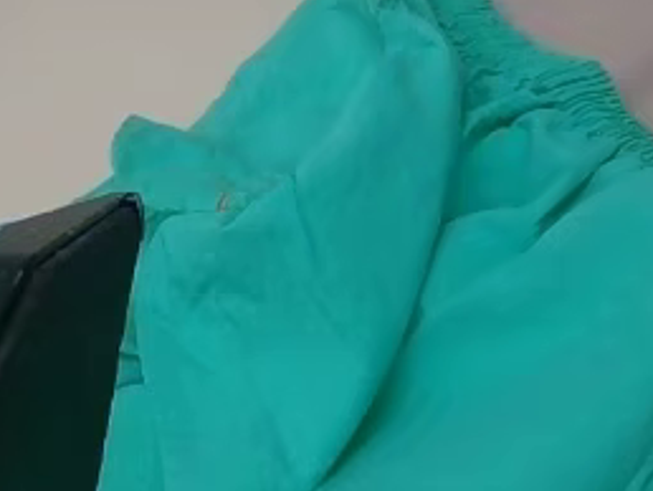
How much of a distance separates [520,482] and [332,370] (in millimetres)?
59

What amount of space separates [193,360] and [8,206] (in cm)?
16.5

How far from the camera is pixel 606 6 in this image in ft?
1.394

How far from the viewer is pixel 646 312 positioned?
0.291 m

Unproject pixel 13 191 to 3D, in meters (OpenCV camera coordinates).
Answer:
(-0.134, -0.024, 0.434)

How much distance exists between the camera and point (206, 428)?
28.8 cm

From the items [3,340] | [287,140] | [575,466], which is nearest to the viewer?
[3,340]

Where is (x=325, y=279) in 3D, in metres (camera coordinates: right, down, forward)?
(0.000, 0.009, 0.292)

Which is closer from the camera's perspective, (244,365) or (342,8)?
(244,365)

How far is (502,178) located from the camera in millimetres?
347

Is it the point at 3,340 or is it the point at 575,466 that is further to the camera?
the point at 575,466

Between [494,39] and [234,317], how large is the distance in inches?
6.86

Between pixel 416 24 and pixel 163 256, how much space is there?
12.9 centimetres

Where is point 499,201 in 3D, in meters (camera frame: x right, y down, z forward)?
(0.059, -0.016, 0.342)

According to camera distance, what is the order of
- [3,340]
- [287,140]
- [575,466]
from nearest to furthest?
[3,340], [575,466], [287,140]

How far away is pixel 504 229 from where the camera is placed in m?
0.322

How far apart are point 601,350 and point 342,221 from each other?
8.4cm

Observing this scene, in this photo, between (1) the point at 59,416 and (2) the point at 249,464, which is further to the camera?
(2) the point at 249,464

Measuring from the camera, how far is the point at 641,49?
1.306 feet

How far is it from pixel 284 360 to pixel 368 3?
174 millimetres

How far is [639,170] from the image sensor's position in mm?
319

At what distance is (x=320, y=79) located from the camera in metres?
0.399

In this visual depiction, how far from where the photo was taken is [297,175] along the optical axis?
11.82 inches
